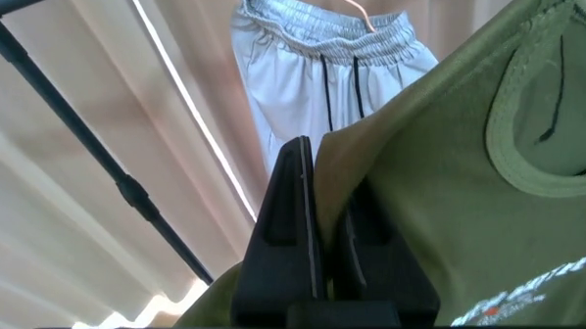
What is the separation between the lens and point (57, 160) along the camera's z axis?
0.722m

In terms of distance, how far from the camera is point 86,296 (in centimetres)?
109.2

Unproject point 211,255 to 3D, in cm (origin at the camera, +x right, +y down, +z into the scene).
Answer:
(-27.3, 30.2, 106.2)

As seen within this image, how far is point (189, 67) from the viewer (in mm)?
668

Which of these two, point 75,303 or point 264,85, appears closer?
point 264,85

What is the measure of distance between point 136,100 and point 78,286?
0.760 meters

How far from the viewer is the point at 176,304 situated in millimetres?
1273

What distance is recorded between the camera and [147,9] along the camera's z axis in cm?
56.4

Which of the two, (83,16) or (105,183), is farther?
(105,183)

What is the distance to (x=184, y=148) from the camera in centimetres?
79.7

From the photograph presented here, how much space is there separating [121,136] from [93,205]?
0.896ft

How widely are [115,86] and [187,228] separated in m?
0.471

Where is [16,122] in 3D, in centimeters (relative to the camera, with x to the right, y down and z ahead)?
(-56.1, -8.4, 63.6)

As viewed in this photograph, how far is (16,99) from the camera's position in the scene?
608 mm

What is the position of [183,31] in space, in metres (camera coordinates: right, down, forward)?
(-0.215, -0.261, 0.621)

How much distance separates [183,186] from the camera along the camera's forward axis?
2.934 feet

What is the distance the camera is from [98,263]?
1001 millimetres

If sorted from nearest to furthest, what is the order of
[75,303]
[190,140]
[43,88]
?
[43,88] < [190,140] < [75,303]

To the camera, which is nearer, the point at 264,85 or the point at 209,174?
the point at 264,85

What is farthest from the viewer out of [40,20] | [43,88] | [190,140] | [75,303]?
[75,303]

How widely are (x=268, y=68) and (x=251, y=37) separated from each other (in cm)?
6.1

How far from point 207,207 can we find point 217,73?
444mm

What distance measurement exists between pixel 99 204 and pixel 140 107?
1.112ft
